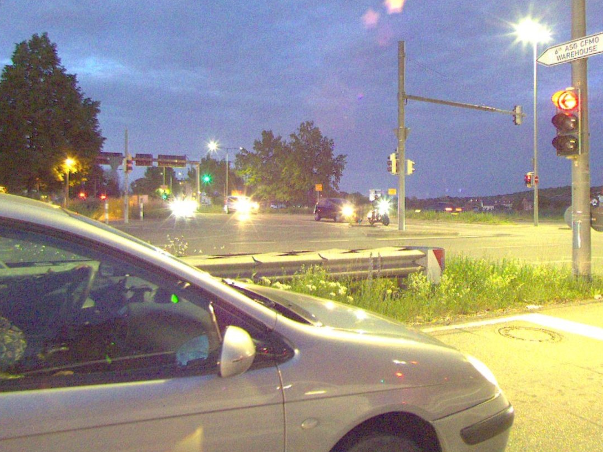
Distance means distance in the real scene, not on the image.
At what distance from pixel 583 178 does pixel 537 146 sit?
25004mm

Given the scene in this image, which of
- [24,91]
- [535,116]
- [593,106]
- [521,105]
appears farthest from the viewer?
[24,91]

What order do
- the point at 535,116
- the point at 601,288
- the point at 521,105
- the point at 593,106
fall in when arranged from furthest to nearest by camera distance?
1. the point at 535,116
2. the point at 521,105
3. the point at 593,106
4. the point at 601,288

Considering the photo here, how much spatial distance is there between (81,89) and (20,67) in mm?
4276

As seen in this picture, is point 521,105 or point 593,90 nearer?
point 593,90

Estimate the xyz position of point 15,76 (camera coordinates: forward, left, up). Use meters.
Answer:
(38.96, 20.51, 10.37)

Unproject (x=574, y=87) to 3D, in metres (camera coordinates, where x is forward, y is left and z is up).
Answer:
(9.50, -4.83, 2.35)

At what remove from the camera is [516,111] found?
28116 millimetres

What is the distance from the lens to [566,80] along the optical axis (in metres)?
9.57

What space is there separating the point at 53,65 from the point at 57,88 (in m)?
2.32

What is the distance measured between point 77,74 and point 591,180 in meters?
41.2

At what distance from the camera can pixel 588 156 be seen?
958cm

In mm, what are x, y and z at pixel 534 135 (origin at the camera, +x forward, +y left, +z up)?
(32276, -13949, 5240)

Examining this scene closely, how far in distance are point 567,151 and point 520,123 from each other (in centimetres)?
2027

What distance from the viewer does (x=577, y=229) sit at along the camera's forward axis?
9615 mm

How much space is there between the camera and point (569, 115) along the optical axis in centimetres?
920

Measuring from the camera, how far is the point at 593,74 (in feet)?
31.1

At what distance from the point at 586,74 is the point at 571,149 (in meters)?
1.35

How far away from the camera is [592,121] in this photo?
9503 millimetres

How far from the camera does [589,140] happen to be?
372 inches

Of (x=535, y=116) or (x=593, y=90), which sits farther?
(x=535, y=116)

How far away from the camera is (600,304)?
7.93 metres

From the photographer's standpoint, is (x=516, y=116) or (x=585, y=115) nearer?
(x=585, y=115)
